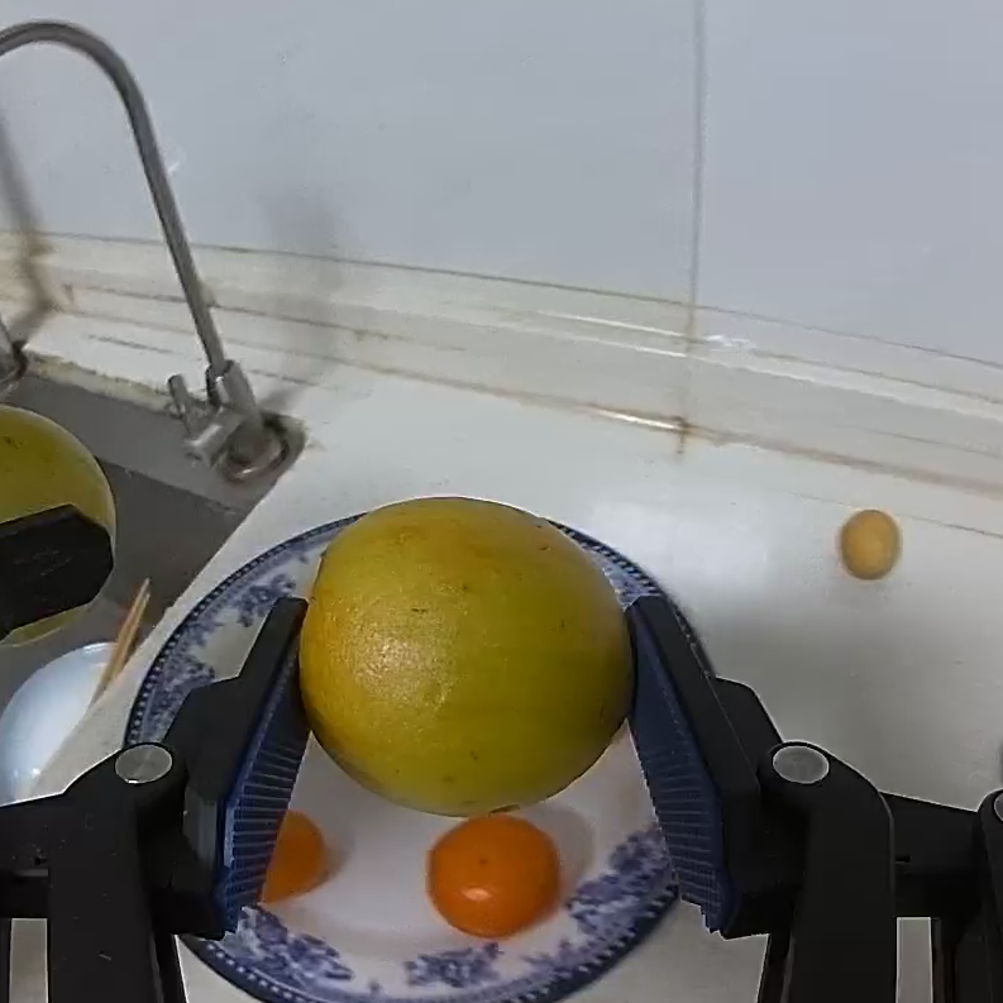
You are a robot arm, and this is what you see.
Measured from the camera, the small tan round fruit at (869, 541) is 28.6 cm away.
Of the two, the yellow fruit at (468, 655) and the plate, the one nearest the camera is the yellow fruit.
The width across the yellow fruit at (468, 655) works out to 4.5 cm.
